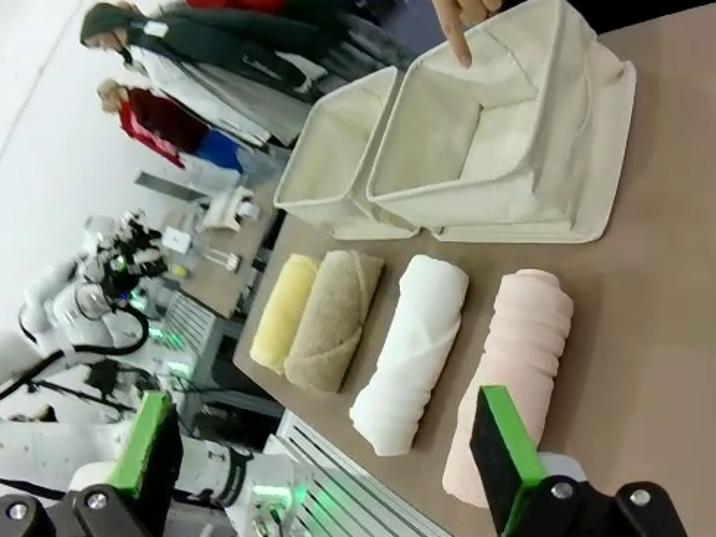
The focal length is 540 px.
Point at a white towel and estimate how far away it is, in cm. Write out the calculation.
Location: (387, 411)
Endpoints: (374, 448), (445, 261)
Span in pixels = √((445 - 374)² + (448 - 261)²) = 200 px
Physical span ≈ 22.1 cm
Depth = focal length · physical span / span in pixels = 540 · 22.1 / 200 = 59.7 cm
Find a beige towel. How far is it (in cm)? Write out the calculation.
Location: (347, 275)
Endpoints: (309, 388), (357, 254)
Span in pixels = √((357 - 309)² + (388 - 254)²) = 142 px
Physical span ≈ 20.3 cm
Depth = focal length · physical span / span in pixels = 540 · 20.3 / 142 = 77.2 cm
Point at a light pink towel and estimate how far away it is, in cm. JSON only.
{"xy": [531, 324], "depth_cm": 43.9}
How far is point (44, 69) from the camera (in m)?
4.277
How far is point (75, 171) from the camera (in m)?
4.539
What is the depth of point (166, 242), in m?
2.055
